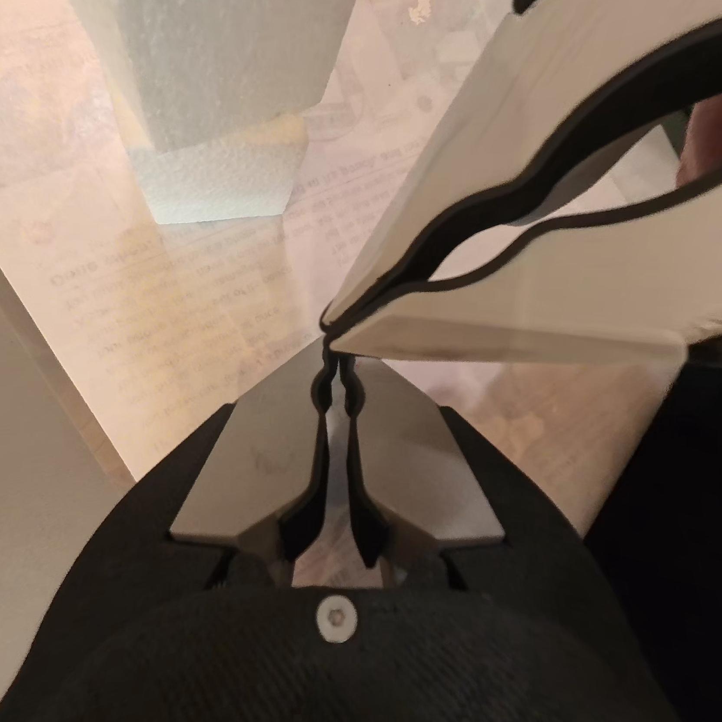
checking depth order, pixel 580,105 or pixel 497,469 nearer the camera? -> pixel 580,105
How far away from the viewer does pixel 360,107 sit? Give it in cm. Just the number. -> 16.6
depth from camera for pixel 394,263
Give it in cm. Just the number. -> 7.3
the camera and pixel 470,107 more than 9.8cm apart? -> No.
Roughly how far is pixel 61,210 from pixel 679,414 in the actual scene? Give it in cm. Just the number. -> 29.7
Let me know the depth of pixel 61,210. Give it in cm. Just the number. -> 11.9
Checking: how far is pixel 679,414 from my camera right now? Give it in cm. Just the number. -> 19.7
